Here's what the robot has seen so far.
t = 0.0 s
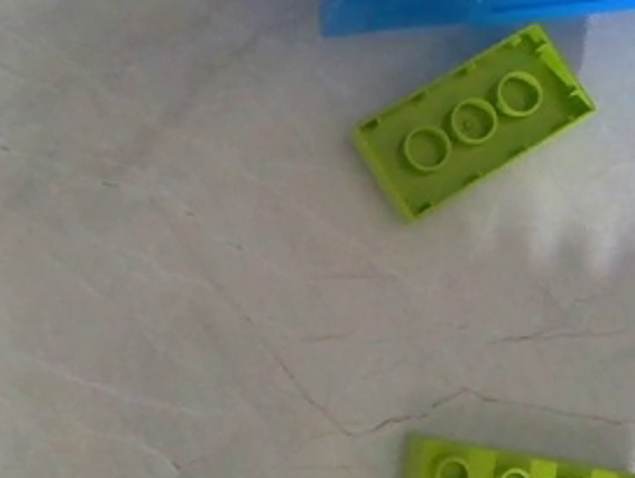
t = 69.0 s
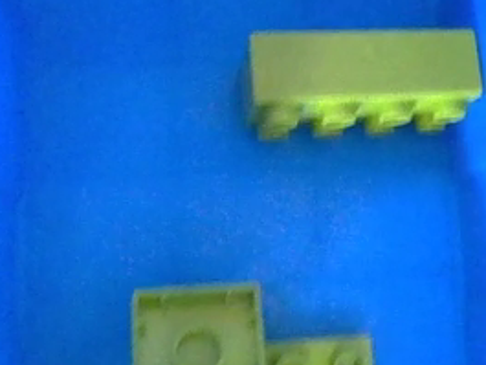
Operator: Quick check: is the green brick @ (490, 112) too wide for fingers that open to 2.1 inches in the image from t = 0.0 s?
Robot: No.
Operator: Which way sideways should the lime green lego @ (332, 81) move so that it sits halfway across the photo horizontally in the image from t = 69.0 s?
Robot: left
